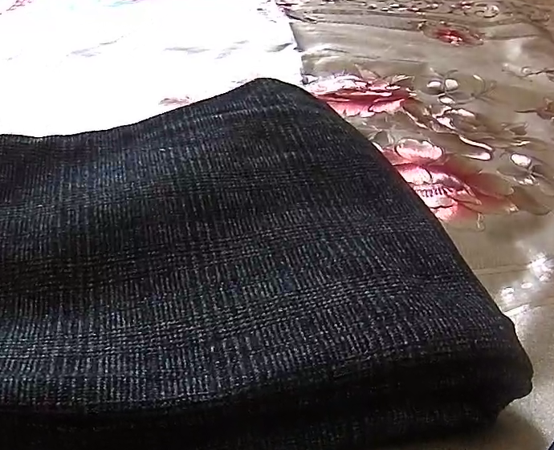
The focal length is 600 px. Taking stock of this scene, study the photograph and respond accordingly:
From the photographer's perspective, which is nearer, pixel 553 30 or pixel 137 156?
pixel 137 156

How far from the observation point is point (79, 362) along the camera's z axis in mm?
184

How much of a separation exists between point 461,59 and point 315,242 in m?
0.473

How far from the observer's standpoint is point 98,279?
0.227m

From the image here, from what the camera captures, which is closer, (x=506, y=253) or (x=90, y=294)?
(x=90, y=294)

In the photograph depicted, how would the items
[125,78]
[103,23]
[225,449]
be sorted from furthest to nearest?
[103,23], [125,78], [225,449]

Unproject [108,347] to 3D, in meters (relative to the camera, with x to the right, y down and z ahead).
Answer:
(-0.057, 0.041, 0.195)

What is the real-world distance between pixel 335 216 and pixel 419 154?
161mm

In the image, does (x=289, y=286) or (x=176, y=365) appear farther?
(x=289, y=286)

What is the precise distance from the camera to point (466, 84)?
1.753 feet

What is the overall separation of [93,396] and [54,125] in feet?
1.102

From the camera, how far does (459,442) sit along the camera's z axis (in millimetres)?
193

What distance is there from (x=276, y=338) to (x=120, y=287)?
0.068 meters

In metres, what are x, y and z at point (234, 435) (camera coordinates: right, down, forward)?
(-0.013, 0.066, 0.181)

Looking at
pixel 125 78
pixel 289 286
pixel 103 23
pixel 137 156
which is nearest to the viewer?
pixel 289 286

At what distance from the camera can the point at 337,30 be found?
0.672 meters

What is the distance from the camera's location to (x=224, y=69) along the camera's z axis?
565mm

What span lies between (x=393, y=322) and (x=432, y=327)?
14mm

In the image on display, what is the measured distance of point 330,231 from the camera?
0.250m

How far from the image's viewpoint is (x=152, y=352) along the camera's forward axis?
0.194 meters

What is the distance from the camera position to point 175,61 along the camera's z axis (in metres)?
0.590

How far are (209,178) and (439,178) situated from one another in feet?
0.532

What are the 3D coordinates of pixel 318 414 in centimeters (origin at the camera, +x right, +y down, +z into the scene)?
(1.4, 5.9, 18.4)
